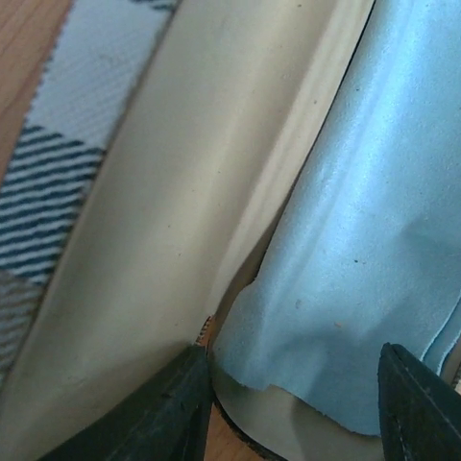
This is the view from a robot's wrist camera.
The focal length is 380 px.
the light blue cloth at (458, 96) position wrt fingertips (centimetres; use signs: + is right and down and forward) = +4.9, -6.1, +4.6
